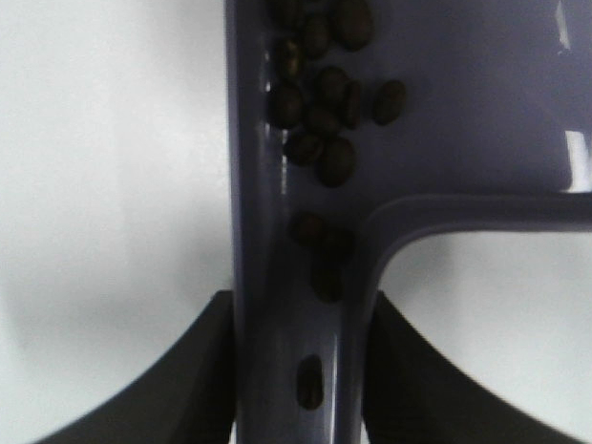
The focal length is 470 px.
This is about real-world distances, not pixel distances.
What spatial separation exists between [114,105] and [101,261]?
0.134 feet

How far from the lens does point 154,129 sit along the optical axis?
0.116 meters

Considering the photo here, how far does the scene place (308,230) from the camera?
0.117 meters

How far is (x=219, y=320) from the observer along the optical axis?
0.101m

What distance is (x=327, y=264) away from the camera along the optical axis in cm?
12.2

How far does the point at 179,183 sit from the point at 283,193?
1.05 inches

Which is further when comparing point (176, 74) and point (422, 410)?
point (176, 74)

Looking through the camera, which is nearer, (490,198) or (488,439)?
(488,439)

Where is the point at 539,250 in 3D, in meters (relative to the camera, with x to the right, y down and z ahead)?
(0.064, 0.008, 0.126)

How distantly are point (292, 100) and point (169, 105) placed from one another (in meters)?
0.031

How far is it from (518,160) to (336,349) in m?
0.070

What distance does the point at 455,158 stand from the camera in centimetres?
12.1

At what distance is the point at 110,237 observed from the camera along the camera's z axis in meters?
0.124

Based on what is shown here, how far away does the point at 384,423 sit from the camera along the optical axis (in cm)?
9.8

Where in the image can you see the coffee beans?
(318, 100)

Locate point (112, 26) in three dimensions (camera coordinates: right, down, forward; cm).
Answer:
(-4.3, -4.6, 11.0)

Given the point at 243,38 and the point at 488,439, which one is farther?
the point at 243,38

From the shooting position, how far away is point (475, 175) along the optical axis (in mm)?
123
